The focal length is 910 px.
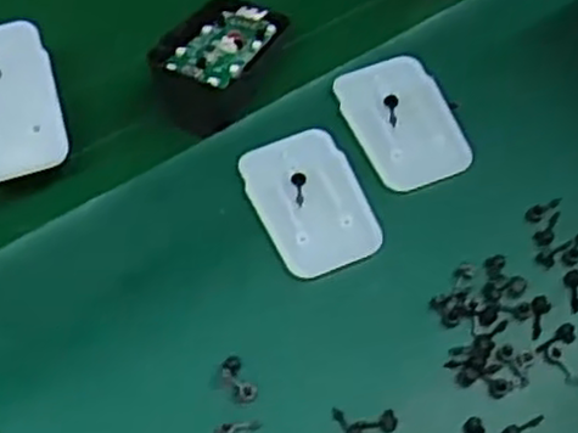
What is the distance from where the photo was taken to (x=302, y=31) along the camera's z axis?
451 millimetres

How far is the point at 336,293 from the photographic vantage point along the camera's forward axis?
0.373 metres

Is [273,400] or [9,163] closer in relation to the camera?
[273,400]

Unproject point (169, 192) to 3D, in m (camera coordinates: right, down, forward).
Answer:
(-0.052, -0.010, 0.400)

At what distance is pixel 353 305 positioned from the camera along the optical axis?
37.0 cm

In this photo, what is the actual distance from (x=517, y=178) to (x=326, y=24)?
0.127 meters

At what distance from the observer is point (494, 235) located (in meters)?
0.385

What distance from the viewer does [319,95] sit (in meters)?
0.425

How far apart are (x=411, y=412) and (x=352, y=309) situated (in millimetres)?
49

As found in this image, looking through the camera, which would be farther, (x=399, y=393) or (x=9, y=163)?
(x=9, y=163)

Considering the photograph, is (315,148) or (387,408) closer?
(387,408)

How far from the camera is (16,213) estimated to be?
1.309 feet

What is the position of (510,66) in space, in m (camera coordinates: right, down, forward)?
(0.108, -0.073, 0.437)

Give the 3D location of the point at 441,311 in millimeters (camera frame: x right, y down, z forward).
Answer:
(62, 39, 369)

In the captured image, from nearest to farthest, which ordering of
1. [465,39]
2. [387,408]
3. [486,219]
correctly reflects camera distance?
[387,408]
[486,219]
[465,39]

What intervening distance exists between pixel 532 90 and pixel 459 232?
0.295 ft

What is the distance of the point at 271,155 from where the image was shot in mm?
407

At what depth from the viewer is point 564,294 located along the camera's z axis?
0.371 meters

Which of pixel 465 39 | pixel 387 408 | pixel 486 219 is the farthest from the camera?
pixel 465 39

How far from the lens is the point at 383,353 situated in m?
0.360

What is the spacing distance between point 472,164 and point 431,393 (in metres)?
0.108

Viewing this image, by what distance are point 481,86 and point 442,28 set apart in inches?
1.51

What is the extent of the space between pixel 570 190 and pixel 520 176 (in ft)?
0.075
